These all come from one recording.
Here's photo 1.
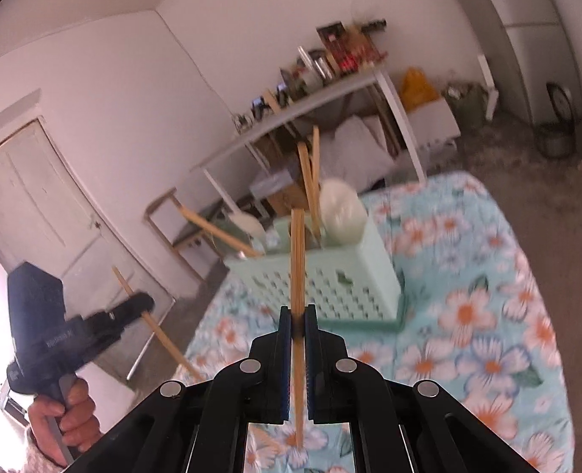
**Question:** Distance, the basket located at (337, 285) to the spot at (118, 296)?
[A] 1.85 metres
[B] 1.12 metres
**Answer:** A

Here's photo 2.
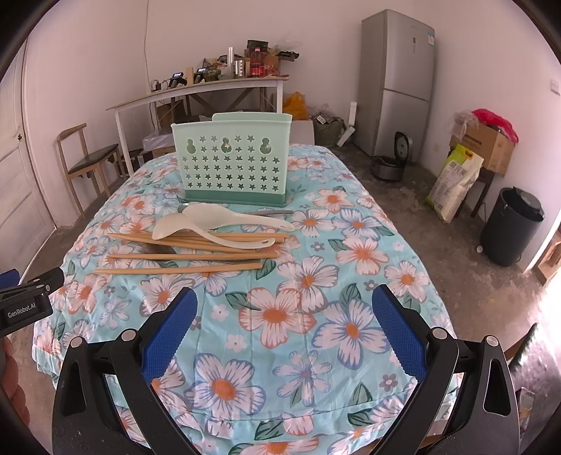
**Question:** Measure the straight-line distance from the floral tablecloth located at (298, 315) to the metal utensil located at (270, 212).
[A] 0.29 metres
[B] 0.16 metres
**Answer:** B

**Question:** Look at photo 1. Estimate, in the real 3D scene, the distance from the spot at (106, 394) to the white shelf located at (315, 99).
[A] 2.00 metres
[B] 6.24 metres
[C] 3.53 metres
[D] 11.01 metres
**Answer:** A

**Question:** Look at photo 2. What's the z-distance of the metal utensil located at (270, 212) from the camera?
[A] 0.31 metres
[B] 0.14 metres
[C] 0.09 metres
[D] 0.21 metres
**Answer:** A

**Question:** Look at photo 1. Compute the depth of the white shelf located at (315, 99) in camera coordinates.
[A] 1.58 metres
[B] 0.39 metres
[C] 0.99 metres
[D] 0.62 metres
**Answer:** C

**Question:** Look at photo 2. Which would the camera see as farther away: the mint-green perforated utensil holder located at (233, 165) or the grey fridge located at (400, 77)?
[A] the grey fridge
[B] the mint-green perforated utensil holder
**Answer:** A

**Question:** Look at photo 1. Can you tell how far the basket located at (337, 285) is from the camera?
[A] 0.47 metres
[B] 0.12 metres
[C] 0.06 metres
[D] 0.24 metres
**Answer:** D

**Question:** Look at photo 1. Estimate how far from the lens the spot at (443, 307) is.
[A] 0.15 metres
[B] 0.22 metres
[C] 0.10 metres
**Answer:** B

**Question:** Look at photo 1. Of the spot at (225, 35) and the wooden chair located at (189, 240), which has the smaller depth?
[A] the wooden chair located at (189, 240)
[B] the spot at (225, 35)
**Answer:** A

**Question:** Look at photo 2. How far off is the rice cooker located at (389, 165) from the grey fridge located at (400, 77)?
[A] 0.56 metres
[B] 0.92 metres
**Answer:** B

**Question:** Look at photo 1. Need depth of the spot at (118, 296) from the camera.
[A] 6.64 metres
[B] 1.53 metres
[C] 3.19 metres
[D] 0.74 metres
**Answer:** B

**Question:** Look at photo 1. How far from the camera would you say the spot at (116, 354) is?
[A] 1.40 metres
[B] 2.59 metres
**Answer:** A

